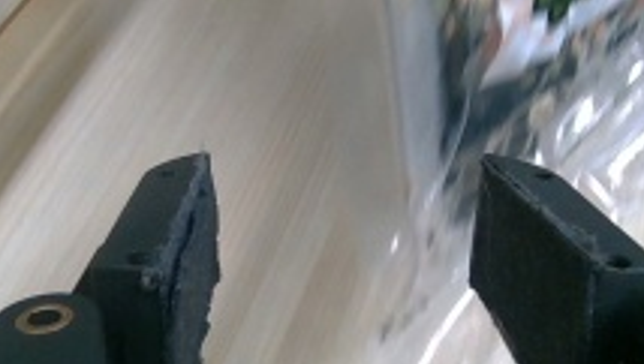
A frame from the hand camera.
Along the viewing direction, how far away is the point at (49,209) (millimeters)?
Its depth is about 167 millimeters.
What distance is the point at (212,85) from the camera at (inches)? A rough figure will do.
It's about 8 inches away.
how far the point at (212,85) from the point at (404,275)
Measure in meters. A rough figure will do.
0.08 meters or so.
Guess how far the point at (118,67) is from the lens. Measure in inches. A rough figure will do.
I'd estimate 8 inches.
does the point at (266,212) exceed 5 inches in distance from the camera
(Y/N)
Y.
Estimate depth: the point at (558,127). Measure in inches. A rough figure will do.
Depth: 8 inches.
